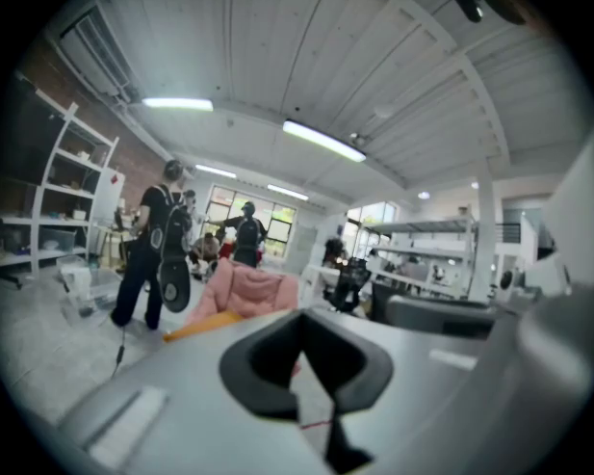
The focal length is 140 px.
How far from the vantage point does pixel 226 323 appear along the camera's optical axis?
654 mm

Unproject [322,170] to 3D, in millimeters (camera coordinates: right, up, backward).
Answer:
(556, 1514, -3047)

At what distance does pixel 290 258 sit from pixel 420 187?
4425 mm

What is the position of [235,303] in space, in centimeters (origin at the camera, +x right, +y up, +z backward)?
(-43.3, -45.9, -92.3)

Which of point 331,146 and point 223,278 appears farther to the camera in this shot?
point 331,146

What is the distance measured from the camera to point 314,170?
3123 mm

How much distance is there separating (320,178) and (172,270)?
3450mm

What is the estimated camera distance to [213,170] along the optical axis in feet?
11.250

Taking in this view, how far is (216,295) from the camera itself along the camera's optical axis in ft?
2.738

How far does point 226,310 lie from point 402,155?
2.935m

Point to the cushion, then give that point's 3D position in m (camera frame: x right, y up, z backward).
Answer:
(198, 327), at (-0.437, -0.397, -0.513)

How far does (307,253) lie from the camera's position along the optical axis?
5487 millimetres

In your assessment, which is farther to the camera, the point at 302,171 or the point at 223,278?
the point at 302,171

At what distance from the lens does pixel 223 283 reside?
91.4 centimetres

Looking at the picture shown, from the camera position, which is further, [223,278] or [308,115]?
[308,115]

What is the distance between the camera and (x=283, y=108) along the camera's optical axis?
1.596 metres

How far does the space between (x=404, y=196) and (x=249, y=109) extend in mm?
3225

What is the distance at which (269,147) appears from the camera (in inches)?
104.17
